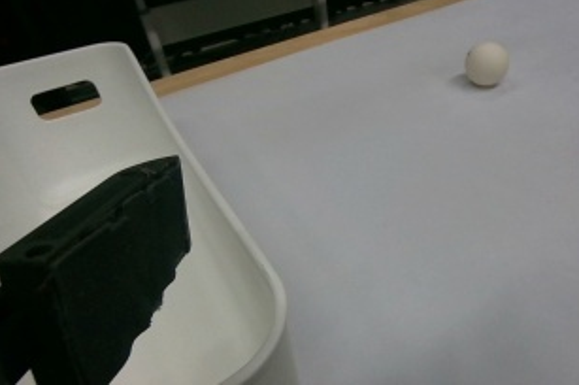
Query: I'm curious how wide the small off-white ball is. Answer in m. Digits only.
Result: 0.037
